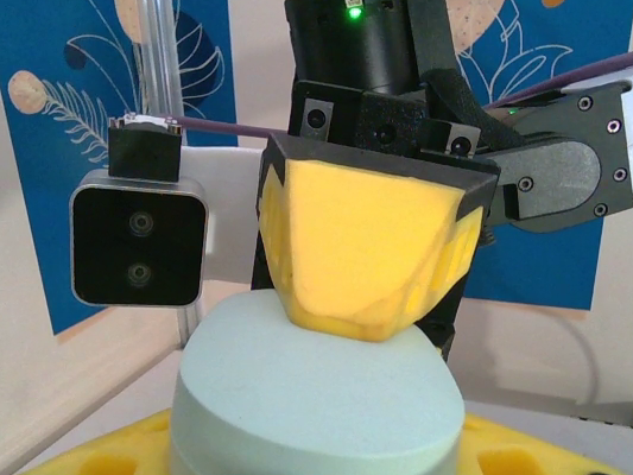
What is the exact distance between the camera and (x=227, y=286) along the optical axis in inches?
33.10

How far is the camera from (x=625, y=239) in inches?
23.71

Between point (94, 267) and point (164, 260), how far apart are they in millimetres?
22

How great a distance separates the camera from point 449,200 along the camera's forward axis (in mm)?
83

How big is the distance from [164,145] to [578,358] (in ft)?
2.254

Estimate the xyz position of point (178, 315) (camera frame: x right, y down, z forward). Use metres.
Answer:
(-0.257, 0.145, 0.859)

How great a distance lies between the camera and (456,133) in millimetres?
143

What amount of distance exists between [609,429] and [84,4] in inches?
34.98

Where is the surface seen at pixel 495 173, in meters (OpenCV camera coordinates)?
(0.045, -0.016, 0.120)

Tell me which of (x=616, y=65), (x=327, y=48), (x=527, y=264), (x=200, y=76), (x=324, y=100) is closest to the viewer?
(x=324, y=100)

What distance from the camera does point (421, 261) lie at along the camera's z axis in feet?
0.254

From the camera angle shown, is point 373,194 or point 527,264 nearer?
point 373,194

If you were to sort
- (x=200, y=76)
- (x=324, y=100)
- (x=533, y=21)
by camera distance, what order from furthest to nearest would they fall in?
(x=200, y=76)
(x=533, y=21)
(x=324, y=100)

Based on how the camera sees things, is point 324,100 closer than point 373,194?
No

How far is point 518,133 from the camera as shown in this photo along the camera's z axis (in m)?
0.203

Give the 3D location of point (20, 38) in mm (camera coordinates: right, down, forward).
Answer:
(-350, -236, 547)

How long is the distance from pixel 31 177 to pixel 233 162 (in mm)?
518

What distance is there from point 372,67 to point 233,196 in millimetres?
86

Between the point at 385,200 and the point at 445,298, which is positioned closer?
the point at 385,200

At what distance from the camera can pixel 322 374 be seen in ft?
0.208

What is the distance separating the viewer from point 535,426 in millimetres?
594

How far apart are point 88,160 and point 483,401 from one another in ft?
2.263

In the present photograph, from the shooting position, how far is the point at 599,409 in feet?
2.181
